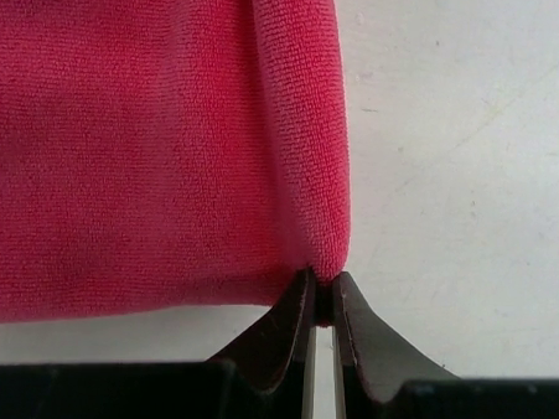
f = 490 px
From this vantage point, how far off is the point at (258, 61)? 14.9 centimeters
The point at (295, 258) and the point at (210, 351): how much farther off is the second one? 2.6 centimeters
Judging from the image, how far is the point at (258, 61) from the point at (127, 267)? 7.5 centimeters
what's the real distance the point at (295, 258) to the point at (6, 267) 8.4 centimeters
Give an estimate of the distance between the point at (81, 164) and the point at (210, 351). 7.8 centimeters
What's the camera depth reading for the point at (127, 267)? 15.7 centimeters
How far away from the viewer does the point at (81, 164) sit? 15.2 centimeters
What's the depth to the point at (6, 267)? 14.8 centimeters
